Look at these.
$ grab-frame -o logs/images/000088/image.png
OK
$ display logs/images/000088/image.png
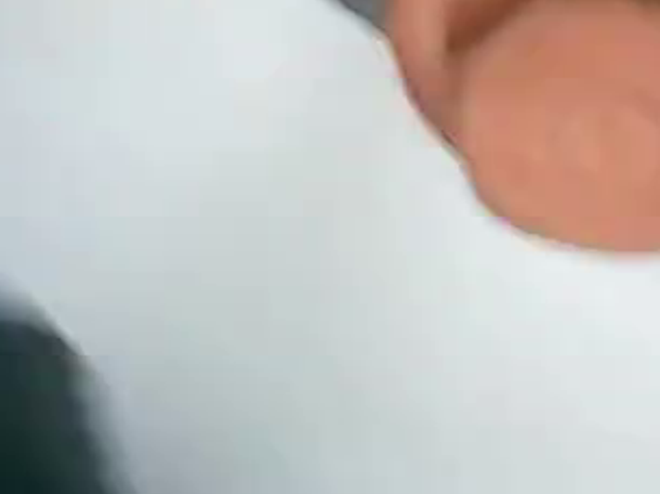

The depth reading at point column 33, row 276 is 15.5 cm.
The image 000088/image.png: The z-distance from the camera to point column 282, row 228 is 15.2 cm.
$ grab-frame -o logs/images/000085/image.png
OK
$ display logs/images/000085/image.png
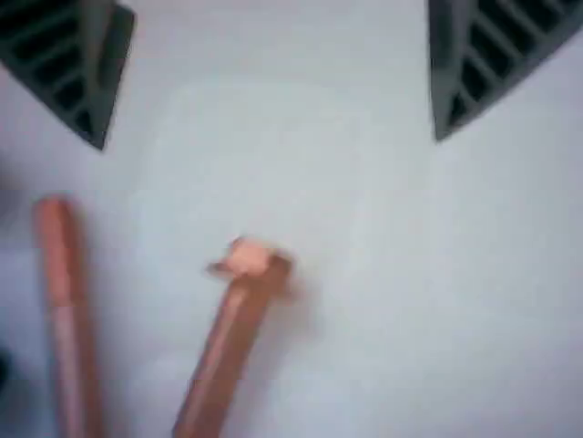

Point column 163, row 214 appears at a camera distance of 20.6 cm.
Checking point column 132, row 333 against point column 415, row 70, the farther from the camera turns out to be point column 132, row 333.
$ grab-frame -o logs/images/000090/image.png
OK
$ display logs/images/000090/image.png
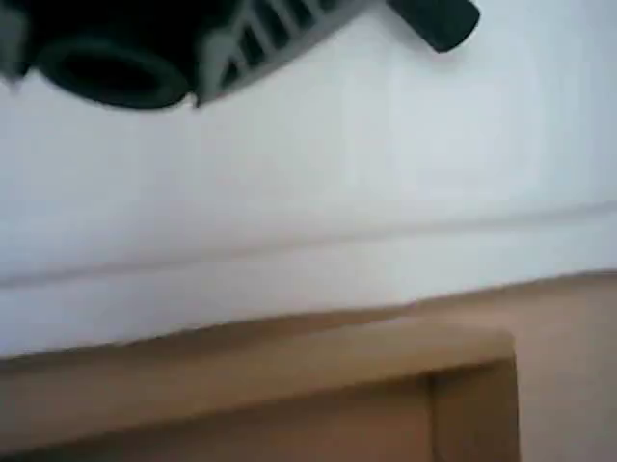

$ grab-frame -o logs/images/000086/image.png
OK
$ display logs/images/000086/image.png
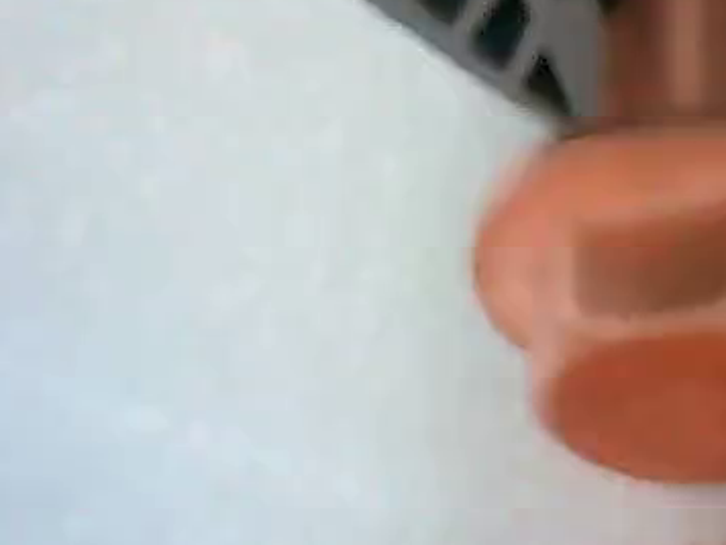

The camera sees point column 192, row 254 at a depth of 11.1 cm.
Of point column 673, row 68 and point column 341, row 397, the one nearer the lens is point column 673, row 68.
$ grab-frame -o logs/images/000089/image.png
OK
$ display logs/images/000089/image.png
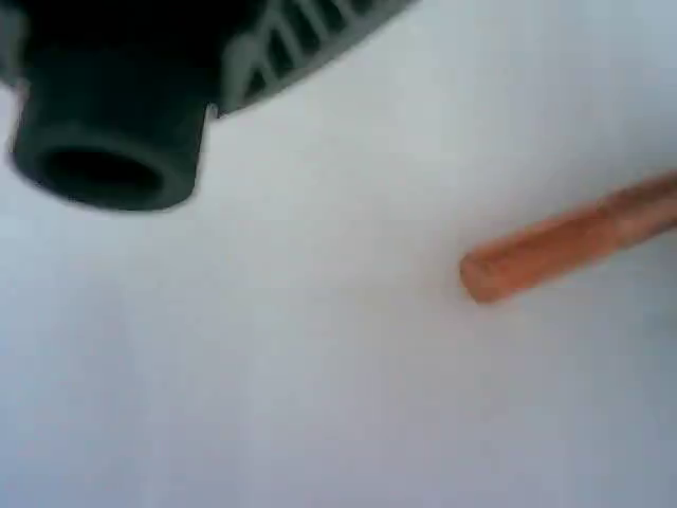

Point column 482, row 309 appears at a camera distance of 17.7 cm.
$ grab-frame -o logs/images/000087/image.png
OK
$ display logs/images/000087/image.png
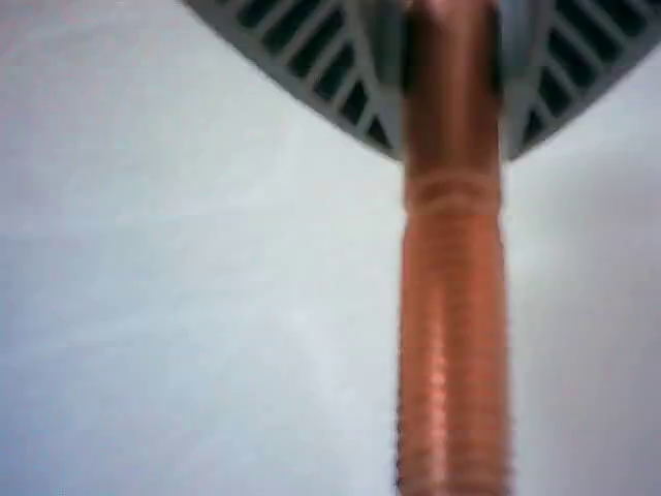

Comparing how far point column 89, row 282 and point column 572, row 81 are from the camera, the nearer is point column 572, row 81.
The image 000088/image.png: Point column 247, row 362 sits 16.5 cm from the camera.
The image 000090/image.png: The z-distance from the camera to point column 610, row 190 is 21.5 cm.
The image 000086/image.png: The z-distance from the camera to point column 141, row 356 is 12.0 cm.
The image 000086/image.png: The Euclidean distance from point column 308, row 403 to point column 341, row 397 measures 0.4 cm.
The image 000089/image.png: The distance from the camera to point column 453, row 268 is 17.6 cm.
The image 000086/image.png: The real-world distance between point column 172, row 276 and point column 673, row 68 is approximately 6.4 cm.
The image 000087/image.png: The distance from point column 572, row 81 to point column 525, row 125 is 1.2 cm.
